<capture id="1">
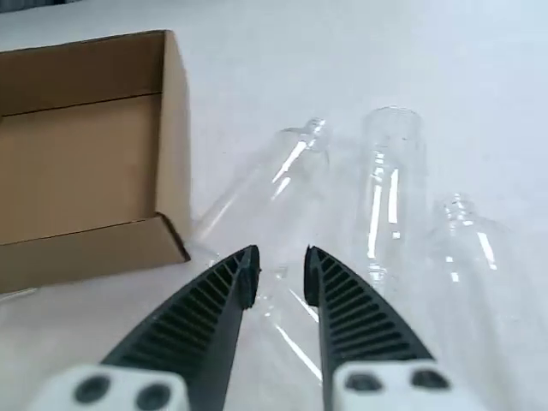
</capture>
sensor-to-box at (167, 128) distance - 22.5cm
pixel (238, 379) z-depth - 19.4cm
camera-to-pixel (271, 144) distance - 28.3cm
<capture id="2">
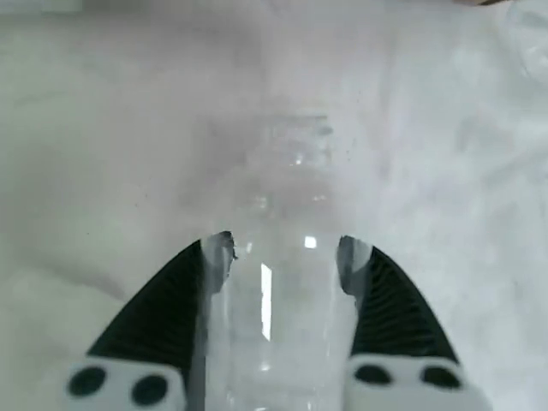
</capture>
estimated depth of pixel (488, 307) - 14.9cm
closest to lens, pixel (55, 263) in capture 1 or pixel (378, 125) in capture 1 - pixel (55, 263) in capture 1
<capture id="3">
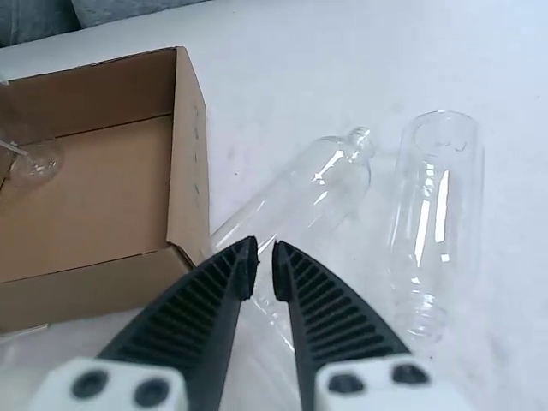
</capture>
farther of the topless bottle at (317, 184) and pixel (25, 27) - pixel (25, 27)
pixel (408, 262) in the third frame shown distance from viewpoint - 20.9cm
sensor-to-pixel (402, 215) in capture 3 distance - 22.8cm
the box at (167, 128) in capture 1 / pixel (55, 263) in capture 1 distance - 9.4cm
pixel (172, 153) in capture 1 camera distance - 22.6cm
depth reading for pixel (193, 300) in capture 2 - 10.5cm
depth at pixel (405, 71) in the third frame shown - 31.4cm
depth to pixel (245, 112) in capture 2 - 13.3cm
